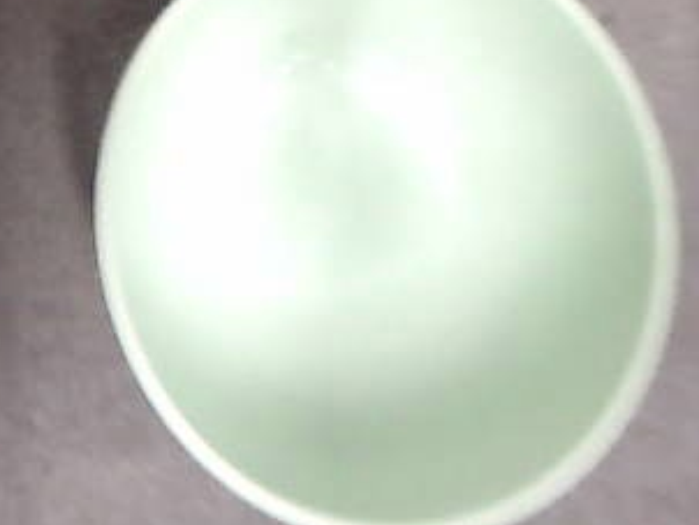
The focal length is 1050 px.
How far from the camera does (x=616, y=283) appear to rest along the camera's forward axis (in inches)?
10.15

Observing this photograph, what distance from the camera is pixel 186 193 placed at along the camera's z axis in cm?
24.8

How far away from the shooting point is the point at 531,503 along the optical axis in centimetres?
23.3

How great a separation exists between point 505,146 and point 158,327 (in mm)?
106

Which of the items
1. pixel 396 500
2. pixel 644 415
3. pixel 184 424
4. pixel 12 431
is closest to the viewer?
pixel 184 424

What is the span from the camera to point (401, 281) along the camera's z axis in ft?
0.90

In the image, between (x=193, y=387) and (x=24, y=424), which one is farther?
(x=24, y=424)

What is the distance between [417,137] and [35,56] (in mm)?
100

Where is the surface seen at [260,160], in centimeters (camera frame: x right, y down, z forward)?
(-2.3, -2.6, 26.4)

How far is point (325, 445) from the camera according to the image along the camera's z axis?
241 mm

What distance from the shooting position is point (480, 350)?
0.27 meters

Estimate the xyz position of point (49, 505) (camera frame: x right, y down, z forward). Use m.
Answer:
(-0.070, 0.057, 0.256)

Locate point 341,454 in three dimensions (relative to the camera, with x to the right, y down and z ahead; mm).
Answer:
(-2, 42, 240)

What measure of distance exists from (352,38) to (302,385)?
0.09 m

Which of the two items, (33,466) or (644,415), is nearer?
(33,466)

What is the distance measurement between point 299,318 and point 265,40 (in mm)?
69

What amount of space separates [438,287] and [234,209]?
0.188ft

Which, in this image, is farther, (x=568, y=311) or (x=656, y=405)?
(x=656, y=405)

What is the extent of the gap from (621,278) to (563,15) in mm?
66

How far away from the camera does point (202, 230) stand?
25.2cm

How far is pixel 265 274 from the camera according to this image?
10.31 inches

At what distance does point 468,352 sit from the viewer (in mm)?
267

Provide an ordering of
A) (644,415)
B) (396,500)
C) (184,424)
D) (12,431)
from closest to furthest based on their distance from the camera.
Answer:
(184,424), (396,500), (12,431), (644,415)
